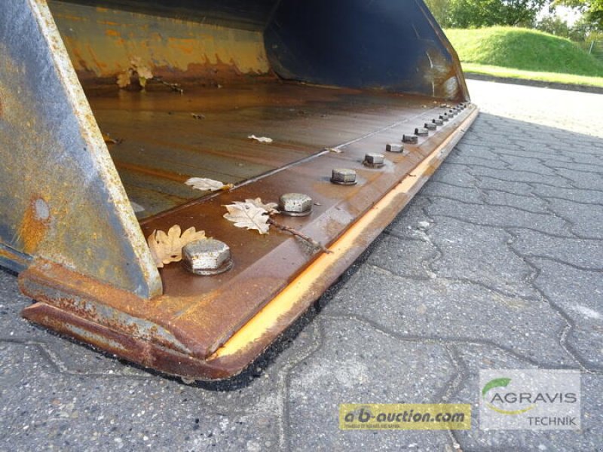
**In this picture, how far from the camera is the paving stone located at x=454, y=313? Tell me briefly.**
About 598mm.

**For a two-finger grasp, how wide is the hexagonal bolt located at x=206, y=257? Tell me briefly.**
Just about 38mm.

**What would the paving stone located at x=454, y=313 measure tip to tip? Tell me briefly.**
216mm.

